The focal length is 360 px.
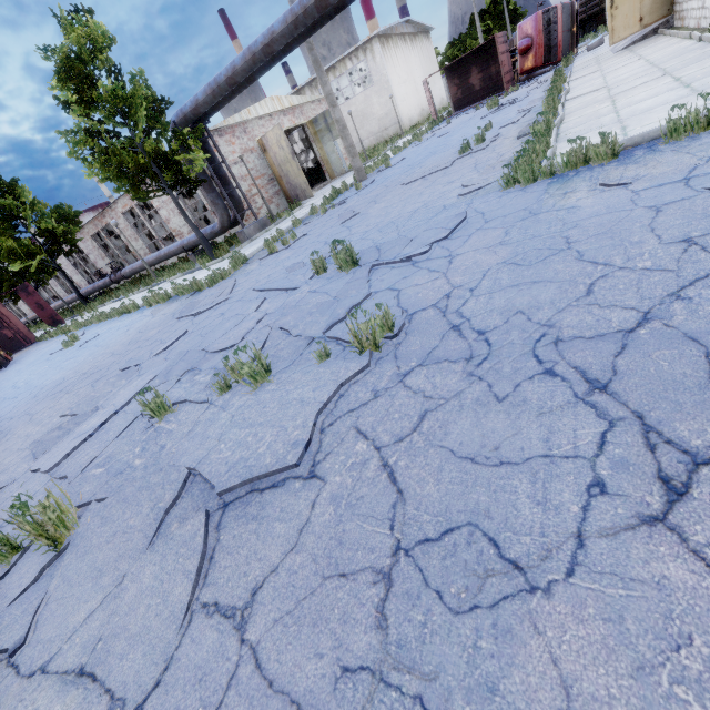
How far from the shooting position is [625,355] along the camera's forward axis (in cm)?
210

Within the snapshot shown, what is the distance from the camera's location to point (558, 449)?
5.92 feet

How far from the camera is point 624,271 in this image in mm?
2760

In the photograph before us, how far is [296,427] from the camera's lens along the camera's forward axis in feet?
9.07

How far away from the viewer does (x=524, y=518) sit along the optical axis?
1607 millimetres

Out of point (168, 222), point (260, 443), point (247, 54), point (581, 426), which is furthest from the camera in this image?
point (168, 222)

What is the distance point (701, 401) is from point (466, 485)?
1179 mm

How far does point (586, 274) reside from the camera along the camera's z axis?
9.64ft

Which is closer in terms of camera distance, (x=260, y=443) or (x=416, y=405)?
(x=416, y=405)

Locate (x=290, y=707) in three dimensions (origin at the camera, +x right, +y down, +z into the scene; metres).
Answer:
(-0.26, 1.40, 1.41)

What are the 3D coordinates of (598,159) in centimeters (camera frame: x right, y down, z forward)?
(342, -275, 498)

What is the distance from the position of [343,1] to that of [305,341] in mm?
11708

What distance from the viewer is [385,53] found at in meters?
31.6

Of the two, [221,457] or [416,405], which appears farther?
[221,457]

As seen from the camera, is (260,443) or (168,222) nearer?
(260,443)

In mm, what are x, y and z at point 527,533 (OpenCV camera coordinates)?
(755, 779, 1554)

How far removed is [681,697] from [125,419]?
530 cm

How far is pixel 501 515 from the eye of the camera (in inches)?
65.4

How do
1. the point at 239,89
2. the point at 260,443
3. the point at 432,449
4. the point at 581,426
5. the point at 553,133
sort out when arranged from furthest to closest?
the point at 239,89, the point at 553,133, the point at 260,443, the point at 432,449, the point at 581,426

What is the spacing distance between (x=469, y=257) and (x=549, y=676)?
3.84 m

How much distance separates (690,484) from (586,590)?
2.07 ft

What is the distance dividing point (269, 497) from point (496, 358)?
1.86 metres

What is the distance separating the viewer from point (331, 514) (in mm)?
2076
